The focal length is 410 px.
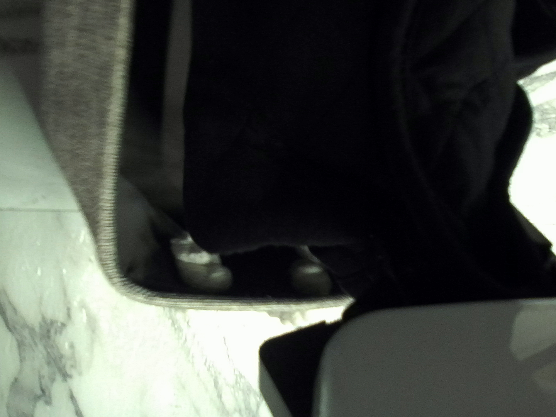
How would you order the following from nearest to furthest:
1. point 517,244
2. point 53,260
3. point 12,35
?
point 517,244 → point 12,35 → point 53,260

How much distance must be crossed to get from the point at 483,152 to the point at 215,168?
80 mm

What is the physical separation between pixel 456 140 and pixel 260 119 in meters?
0.058

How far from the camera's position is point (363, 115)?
12.1cm

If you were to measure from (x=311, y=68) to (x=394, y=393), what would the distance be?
9.0cm

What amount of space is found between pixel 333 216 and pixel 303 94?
38 mm

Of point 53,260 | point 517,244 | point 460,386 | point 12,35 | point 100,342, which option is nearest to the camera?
point 460,386

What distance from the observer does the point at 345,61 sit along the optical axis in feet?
0.397

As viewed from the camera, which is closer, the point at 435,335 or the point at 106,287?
the point at 435,335

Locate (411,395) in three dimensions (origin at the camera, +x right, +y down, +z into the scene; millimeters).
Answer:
(21, 29, 65)

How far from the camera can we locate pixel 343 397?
66 millimetres

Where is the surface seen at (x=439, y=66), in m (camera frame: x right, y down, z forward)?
(0.044, -0.039, 0.115)

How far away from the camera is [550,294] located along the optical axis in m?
0.102

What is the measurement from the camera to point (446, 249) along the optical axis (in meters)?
0.114

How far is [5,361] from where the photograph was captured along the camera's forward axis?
285 millimetres

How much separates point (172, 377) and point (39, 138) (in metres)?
0.211

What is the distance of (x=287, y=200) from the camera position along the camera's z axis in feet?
0.424

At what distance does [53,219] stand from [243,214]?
205mm

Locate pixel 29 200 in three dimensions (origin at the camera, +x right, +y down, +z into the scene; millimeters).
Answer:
(-165, -5, 270)

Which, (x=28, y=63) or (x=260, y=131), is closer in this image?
(x=260, y=131)

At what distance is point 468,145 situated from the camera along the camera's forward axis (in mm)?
120

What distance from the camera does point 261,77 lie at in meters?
0.127

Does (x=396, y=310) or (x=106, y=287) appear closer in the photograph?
(x=396, y=310)
